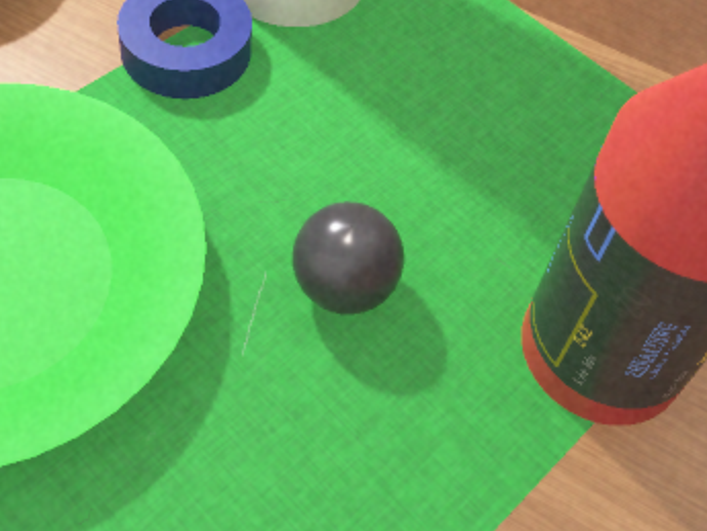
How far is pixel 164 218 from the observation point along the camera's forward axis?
0.400 meters

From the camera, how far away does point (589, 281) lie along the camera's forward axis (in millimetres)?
335

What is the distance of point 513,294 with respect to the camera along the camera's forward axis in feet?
1.366

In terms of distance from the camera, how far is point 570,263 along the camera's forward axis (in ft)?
1.130

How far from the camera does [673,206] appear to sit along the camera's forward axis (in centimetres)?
28.9

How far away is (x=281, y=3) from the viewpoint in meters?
0.470

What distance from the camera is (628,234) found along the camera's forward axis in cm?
30.6
